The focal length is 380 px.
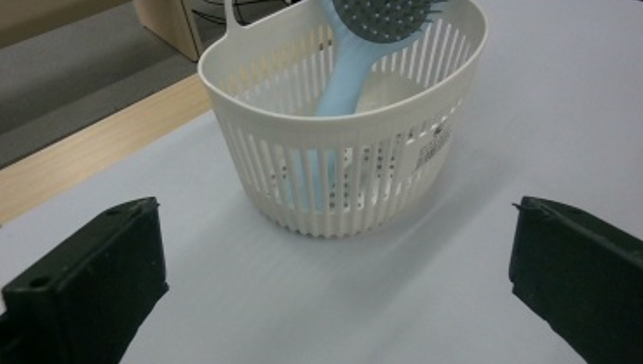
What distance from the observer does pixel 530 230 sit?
89mm

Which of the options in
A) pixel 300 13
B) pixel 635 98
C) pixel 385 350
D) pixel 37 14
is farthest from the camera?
pixel 37 14

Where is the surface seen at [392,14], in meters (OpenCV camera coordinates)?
(0.040, -0.095, 0.217)

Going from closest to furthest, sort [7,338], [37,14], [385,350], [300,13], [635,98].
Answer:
[7,338] → [385,350] → [300,13] → [635,98] → [37,14]

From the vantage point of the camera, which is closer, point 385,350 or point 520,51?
point 385,350

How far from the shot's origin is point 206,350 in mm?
197

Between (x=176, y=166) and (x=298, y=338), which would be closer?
(x=298, y=338)

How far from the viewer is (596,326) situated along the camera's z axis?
0.073m

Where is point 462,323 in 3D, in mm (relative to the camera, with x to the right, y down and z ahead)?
(75, 75, 203)

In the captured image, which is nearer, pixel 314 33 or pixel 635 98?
pixel 314 33

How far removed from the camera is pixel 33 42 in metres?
1.847

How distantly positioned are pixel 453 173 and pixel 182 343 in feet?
0.680

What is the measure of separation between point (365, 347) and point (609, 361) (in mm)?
140

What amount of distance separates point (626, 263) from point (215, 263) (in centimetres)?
20.7

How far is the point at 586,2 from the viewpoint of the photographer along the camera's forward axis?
43.3 cm

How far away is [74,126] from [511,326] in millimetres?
1616

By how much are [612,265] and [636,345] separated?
0.013m

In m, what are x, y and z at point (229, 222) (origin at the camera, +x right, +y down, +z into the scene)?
(-0.063, 0.027, 0.254)

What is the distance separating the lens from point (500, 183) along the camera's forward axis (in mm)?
266

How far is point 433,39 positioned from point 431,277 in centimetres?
15.6

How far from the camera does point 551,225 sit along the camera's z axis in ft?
0.270

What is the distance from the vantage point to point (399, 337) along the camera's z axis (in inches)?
7.84

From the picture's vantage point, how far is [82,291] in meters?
0.062
